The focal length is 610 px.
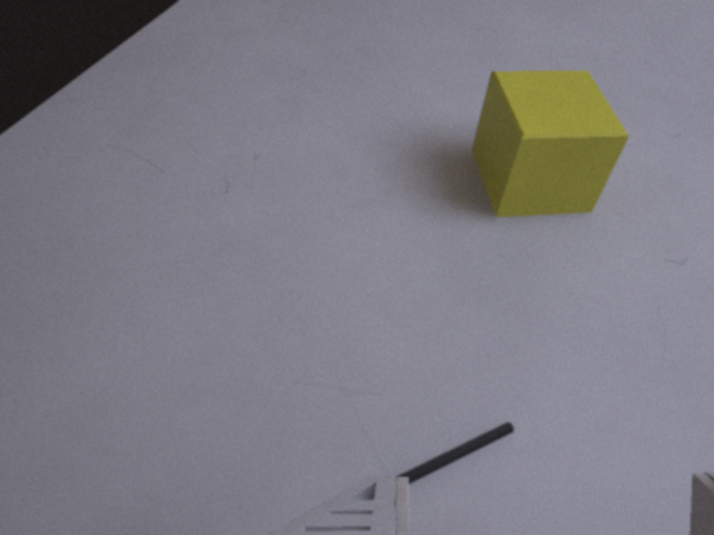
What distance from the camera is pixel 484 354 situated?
6.76 inches

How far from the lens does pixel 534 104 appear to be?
0.625ft

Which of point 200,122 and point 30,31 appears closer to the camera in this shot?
point 200,122

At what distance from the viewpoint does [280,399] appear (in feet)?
0.524

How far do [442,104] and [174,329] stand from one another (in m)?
0.140

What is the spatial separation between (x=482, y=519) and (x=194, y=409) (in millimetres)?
76

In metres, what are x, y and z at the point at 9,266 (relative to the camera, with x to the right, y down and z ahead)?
(-0.100, 0.000, 0.183)

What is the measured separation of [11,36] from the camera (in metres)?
0.614

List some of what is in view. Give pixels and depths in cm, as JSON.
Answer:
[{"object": "cube", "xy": [546, 143], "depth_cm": 18.3}]

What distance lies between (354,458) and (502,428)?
0.038 meters

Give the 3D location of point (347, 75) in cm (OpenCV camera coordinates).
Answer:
(-0.4, -8.0, 25.6)

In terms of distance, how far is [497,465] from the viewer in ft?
0.495

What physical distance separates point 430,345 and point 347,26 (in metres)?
0.173

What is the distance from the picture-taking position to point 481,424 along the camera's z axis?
0.518ft

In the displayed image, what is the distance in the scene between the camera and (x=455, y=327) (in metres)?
0.177

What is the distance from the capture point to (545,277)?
7.53 inches
